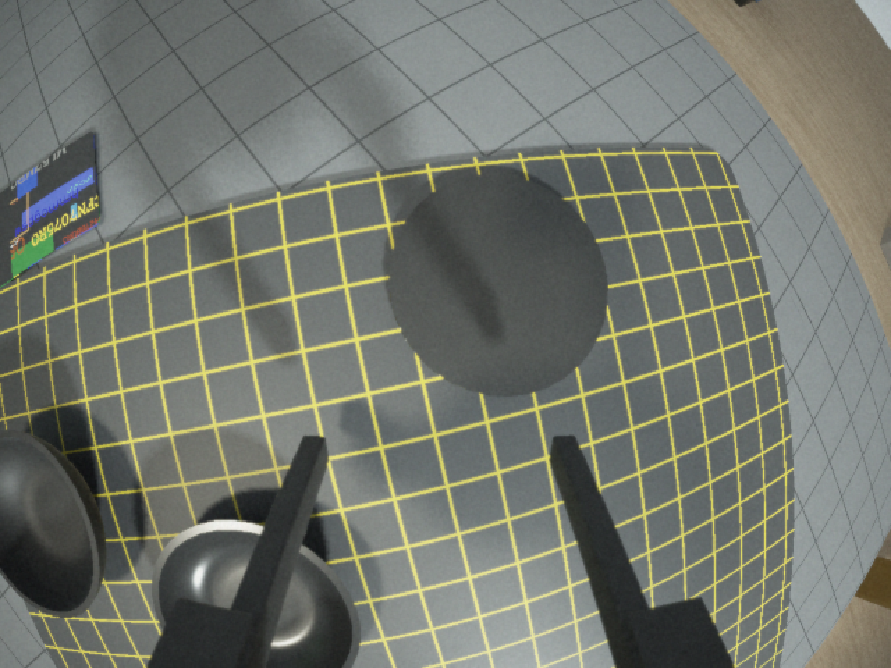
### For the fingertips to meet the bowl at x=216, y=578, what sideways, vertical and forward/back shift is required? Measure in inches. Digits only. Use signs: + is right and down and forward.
[-3.4, 2.3, -0.6]

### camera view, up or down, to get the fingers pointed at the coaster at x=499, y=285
up

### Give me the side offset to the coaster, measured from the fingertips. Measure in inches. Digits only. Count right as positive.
0.9

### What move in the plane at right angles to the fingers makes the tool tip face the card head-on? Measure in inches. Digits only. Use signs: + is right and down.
[-7.3, -3.3]

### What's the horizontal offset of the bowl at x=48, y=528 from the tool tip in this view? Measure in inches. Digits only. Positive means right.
-6.9

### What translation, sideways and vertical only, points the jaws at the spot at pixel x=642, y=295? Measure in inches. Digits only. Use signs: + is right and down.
[3.5, -1.2]

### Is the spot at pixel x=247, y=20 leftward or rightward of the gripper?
left

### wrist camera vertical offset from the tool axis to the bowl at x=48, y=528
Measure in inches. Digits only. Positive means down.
1.8

